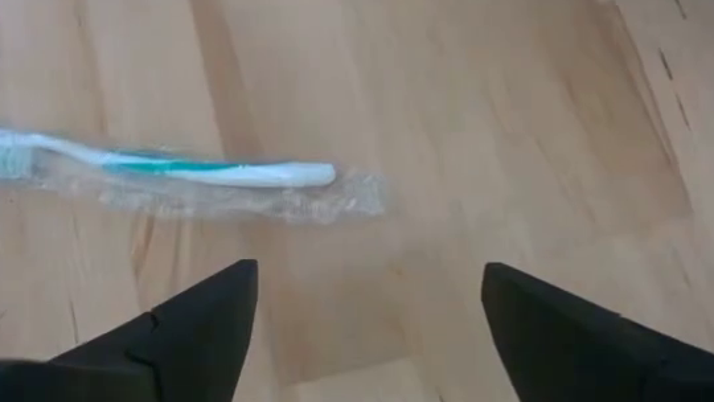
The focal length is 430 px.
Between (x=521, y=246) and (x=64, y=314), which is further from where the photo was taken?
(x=64, y=314)

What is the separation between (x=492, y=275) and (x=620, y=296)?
5.5 centimetres

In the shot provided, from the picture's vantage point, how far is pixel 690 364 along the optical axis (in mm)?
61

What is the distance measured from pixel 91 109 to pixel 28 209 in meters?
0.049

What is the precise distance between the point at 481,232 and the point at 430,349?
4.1cm

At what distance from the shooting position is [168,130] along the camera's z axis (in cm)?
16.3

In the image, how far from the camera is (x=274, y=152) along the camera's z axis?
0.506 feet

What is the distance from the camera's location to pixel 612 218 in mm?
133

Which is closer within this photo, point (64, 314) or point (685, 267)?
point (685, 267)

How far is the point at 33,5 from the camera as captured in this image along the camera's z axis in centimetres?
18.4

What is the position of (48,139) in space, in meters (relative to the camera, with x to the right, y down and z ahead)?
(-0.127, -0.025, 0.171)

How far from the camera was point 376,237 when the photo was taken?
0.472ft

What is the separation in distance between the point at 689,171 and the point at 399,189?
8.6 centimetres

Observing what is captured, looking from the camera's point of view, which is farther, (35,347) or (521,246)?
(35,347)

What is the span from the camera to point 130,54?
171mm

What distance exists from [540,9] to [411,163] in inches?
2.64

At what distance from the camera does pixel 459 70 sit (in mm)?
148

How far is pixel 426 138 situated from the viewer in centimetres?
14.6

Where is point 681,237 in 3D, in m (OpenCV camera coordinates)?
(0.095, 0.011, 0.129)

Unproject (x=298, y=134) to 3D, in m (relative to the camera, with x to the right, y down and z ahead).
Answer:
(-0.021, -0.024, 0.154)

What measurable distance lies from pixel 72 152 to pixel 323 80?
0.107m
